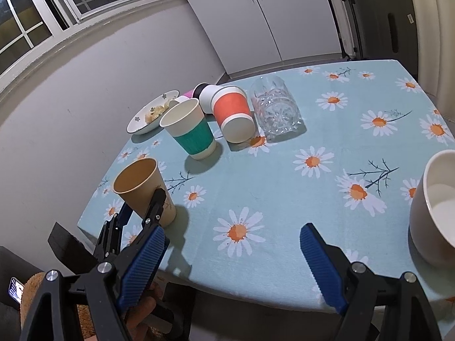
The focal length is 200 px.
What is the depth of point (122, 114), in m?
0.853
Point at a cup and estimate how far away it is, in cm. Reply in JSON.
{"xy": [184, 121], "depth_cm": 29.8}
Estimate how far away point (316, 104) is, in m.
0.330
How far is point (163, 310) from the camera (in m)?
0.236
